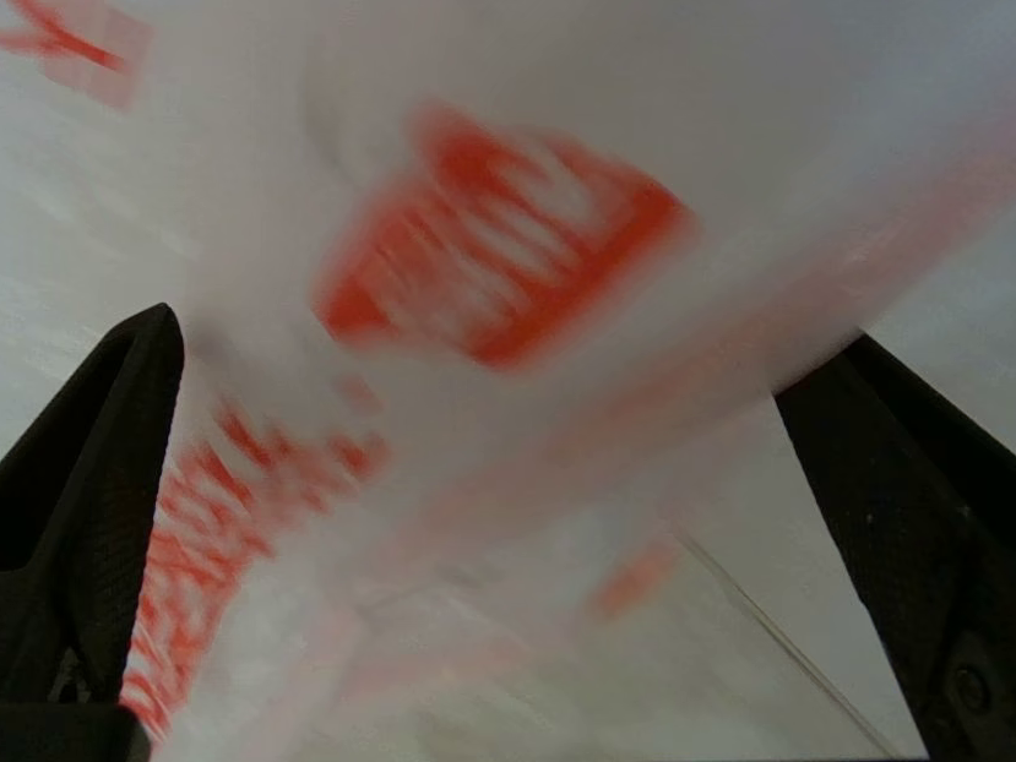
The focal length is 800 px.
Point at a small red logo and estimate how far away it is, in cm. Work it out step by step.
Position in the image: (504, 235)
Edges: (374, 198), (591, 307)
Span in the image = √((591 - 374)² + (307 - 198)²) = 243 px
Physical span ≈ 4.9 cm
Depth = focal length × physical span / span in the image = 800 × 4.9 / 243 = 16.1 cm
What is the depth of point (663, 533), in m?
0.196
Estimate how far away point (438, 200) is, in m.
0.150
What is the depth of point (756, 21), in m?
0.128
